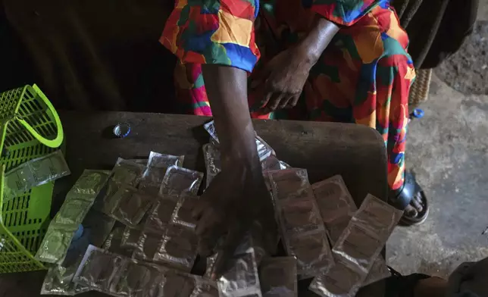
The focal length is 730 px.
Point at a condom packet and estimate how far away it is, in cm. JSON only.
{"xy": [301, 222], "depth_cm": 112.2}
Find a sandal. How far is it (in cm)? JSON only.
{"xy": [411, 201], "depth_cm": 163.1}
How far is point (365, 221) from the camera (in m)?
1.115
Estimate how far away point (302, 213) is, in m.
1.130
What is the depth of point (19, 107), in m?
1.156
